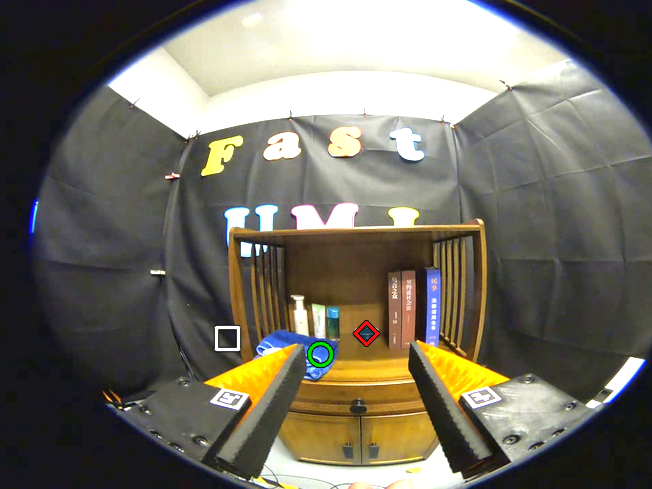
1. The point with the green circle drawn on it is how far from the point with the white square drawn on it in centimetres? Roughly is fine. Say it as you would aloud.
ninety-nine centimetres
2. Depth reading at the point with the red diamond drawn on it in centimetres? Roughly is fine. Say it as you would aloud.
sixty-three centimetres
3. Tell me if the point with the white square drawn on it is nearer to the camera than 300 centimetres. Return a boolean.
true
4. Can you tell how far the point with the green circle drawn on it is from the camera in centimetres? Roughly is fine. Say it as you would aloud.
forty-seven centimetres
